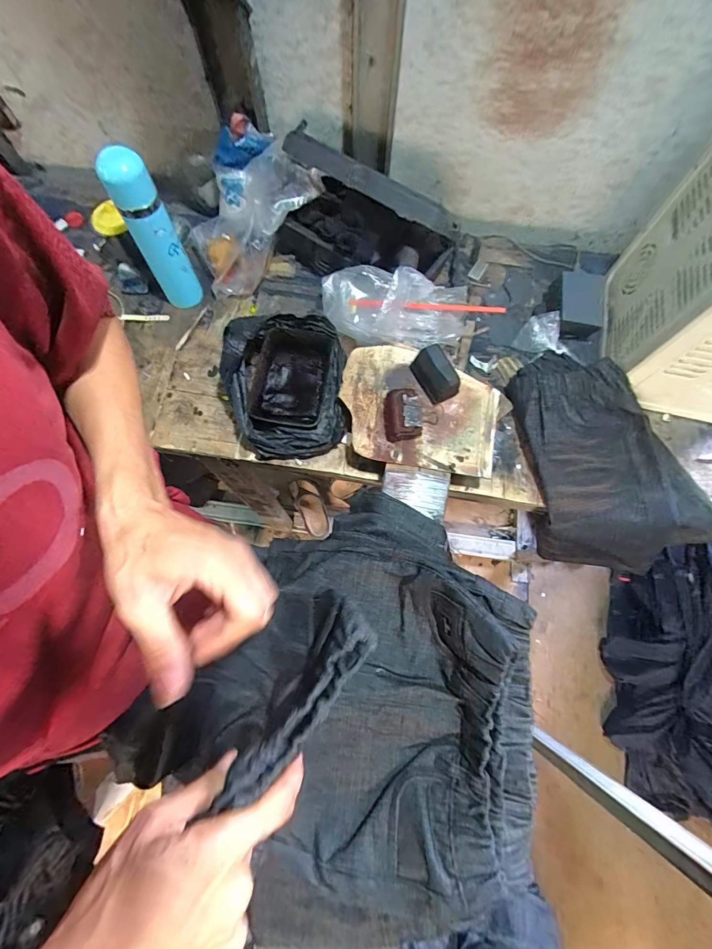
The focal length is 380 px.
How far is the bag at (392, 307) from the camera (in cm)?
60.9
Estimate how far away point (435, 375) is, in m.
0.55
